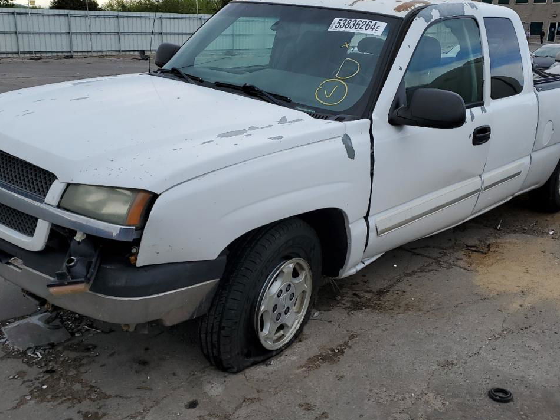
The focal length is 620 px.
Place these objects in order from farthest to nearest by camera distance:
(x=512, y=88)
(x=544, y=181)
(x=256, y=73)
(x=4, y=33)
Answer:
1. (x=4, y=33)
2. (x=544, y=181)
3. (x=512, y=88)
4. (x=256, y=73)

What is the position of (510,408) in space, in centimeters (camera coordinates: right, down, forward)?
(111, 96, 300)

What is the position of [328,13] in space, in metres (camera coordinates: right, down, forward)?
(0.30, -1.21, 3.81)

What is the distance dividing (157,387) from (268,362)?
1.93 ft

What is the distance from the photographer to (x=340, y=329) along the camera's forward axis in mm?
3714

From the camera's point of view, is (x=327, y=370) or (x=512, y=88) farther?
(x=512, y=88)

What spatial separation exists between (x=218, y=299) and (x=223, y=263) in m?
0.27

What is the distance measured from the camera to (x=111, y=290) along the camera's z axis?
8.22ft

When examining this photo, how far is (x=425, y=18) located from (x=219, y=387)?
2425 mm

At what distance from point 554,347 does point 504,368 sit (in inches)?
17.2

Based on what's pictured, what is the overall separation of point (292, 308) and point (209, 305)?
648 mm

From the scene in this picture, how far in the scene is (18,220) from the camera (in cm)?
281

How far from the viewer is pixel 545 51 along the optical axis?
66.6ft

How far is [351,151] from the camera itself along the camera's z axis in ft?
10.5

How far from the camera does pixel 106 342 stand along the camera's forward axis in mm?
3475

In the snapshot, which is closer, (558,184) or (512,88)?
(512,88)

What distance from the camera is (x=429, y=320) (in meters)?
3.88

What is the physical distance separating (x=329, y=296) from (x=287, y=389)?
3.75ft

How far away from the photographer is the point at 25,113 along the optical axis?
3.13 meters

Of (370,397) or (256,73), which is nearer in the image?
(370,397)

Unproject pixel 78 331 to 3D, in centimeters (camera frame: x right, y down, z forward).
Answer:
(-115, 69, 355)

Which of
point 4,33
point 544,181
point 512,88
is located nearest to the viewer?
point 512,88

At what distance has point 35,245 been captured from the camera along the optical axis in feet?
8.83
